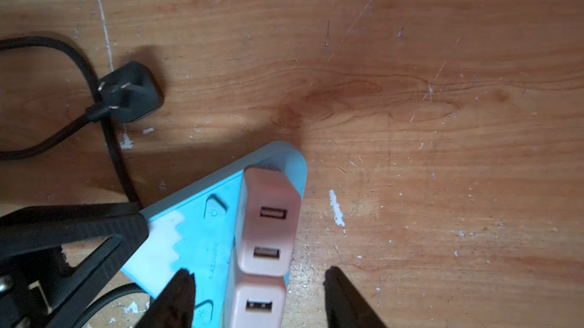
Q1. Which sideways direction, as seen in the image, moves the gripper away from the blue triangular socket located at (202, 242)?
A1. right

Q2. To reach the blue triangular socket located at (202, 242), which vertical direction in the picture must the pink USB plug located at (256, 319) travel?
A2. up

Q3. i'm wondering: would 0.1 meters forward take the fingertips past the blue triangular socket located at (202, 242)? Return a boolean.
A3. true

